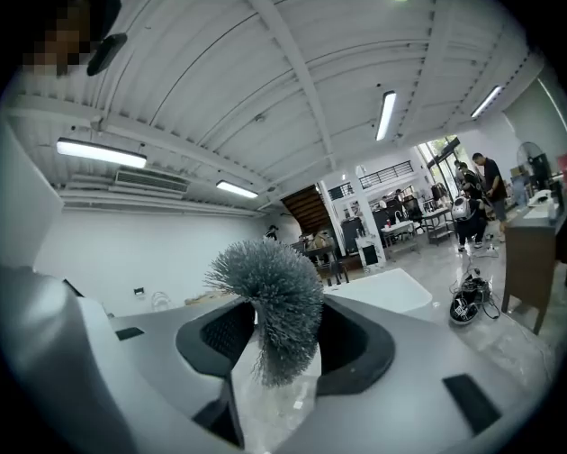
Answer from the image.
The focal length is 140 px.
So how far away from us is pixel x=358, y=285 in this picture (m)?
about 1.21 m

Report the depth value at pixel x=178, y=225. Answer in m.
about 2.48 m

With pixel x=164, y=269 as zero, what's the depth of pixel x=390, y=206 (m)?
about 1.06 m

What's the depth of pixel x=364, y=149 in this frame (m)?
about 2.98 m

